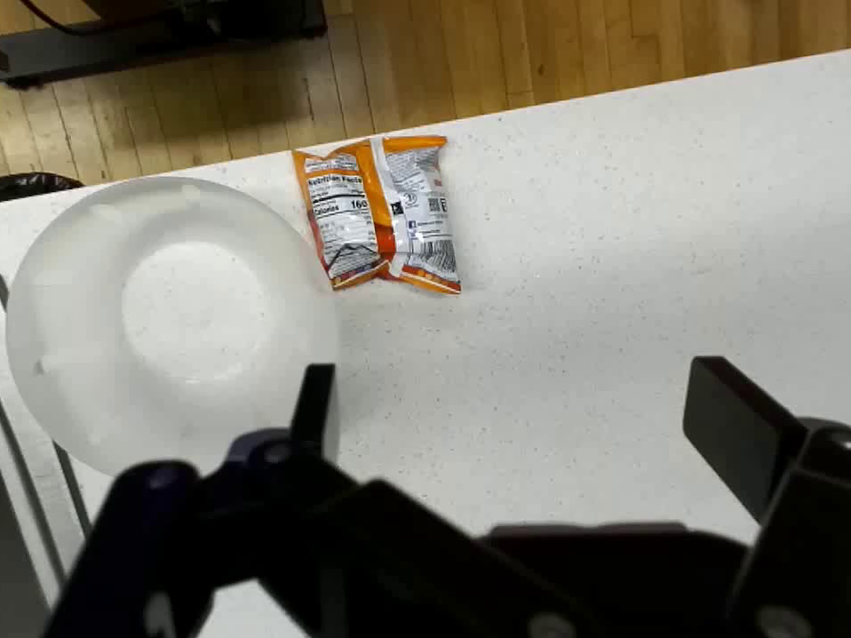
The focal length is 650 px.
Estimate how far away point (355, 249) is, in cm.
46.3
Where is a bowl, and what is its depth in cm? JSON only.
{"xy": [75, 346], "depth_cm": 46.0}
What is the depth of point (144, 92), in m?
1.214
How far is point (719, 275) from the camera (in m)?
0.560
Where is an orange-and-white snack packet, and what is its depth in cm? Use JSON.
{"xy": [385, 212], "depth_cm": 45.5}
